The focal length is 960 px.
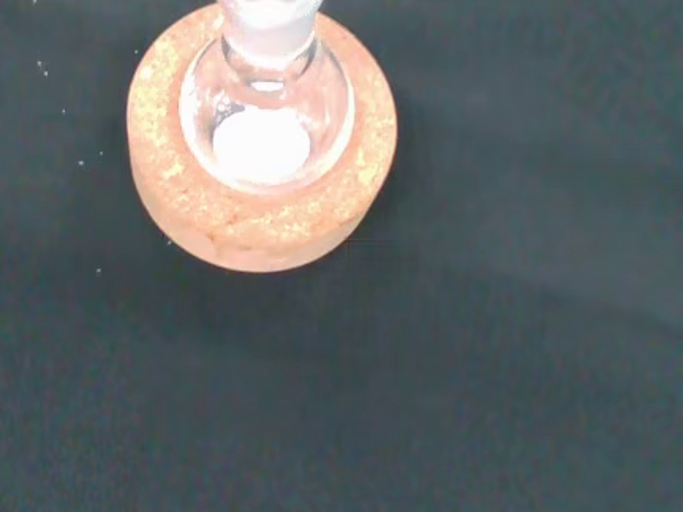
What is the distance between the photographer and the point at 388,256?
0.307m

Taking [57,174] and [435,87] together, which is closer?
[57,174]

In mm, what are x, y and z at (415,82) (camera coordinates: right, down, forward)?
(25, -59, 326)

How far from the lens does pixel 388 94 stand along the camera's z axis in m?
0.291

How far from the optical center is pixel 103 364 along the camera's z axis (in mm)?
282

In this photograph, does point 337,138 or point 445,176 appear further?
point 445,176

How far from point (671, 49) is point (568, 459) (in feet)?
0.506

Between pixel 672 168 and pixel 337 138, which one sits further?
pixel 672 168

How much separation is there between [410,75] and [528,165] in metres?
0.051

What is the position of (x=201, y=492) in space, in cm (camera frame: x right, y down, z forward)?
(-3.9, 6.7, 27.8)

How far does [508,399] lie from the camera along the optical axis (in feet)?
0.990

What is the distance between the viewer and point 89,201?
0.963 feet

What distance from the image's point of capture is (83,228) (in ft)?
0.955

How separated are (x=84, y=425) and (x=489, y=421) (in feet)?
0.393

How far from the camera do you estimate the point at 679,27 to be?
35.2 centimetres

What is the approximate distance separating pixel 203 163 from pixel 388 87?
0.204 ft

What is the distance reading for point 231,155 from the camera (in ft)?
0.891

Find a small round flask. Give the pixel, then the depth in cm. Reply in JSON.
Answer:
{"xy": [263, 116], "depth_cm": 26.5}

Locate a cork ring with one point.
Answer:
[260, 214]
